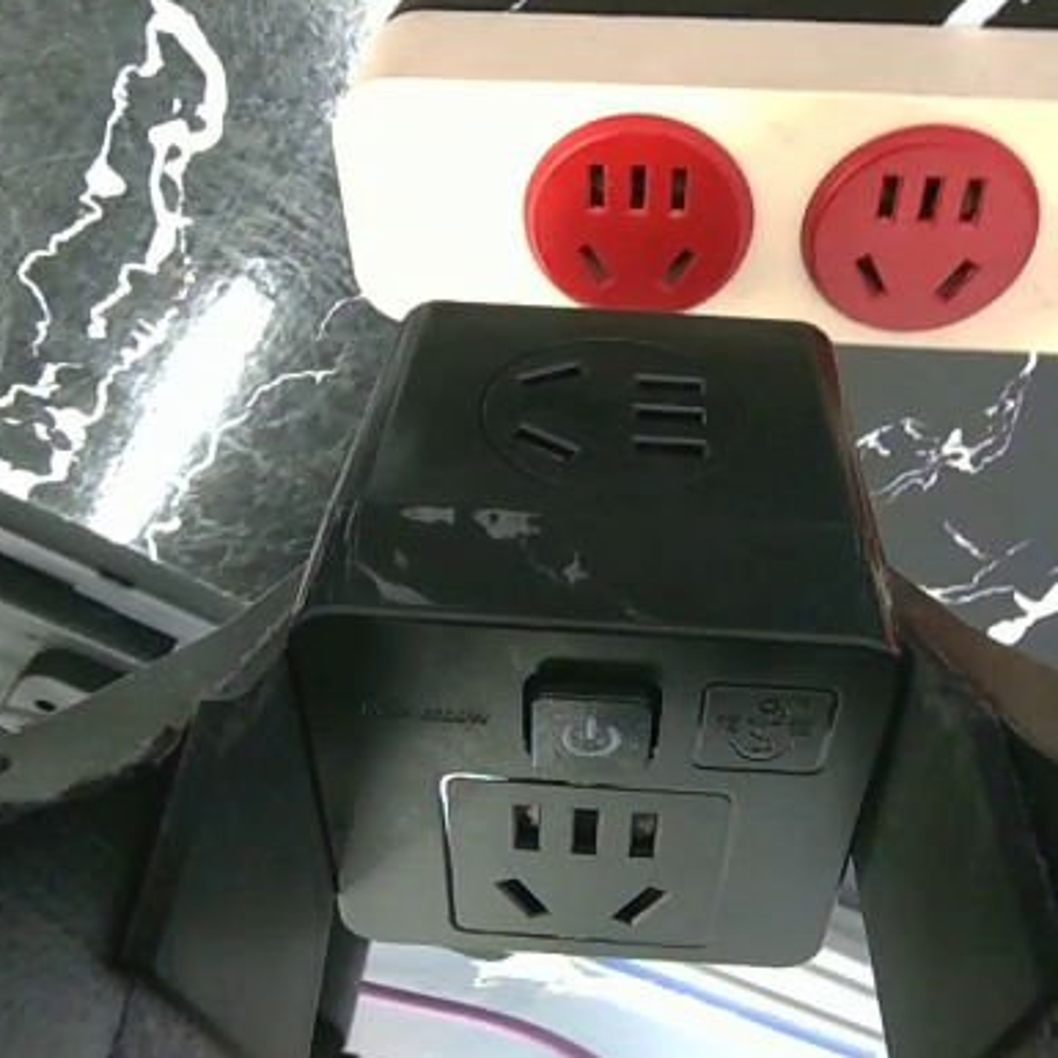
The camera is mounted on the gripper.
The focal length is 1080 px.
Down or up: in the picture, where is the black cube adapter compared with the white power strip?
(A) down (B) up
(A) down
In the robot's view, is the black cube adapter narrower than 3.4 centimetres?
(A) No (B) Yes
(A) No
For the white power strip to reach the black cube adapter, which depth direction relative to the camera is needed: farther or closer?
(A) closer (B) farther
(A) closer
